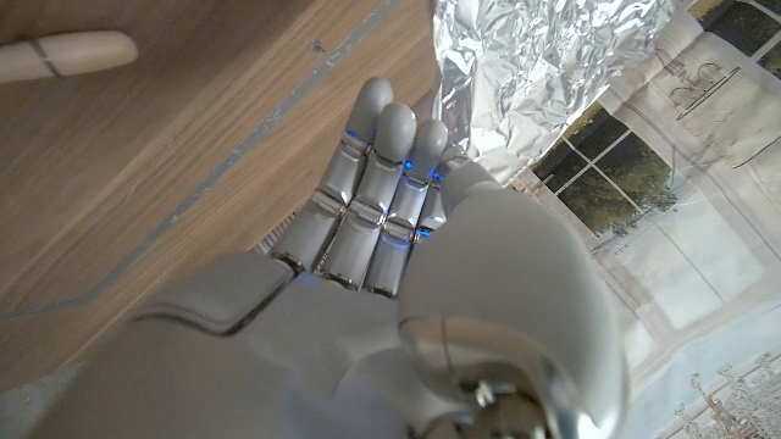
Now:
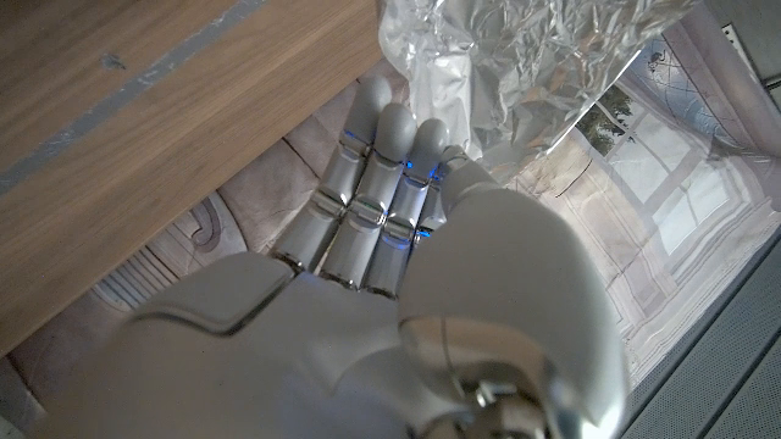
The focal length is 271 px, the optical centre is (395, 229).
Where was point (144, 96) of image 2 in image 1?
[326, 77]
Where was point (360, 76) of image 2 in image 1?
hidden
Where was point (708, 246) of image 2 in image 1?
out of view
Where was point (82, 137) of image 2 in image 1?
[284, 115]
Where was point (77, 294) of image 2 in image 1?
[250, 247]
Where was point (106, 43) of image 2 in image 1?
[316, 30]
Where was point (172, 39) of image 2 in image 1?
[355, 21]
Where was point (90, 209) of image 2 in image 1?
[274, 177]
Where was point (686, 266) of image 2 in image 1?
out of view
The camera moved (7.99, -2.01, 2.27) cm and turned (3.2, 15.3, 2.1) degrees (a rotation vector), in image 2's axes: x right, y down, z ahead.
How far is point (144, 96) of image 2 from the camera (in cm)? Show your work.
In image 1: (326, 77)
Lens distortion: small, but non-square pixels can throw off triangulation
Depth ≈ 26.7 cm
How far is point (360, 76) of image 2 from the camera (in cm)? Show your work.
In image 1: hidden, so can't triangulate
Depth ≈ 54.8 cm
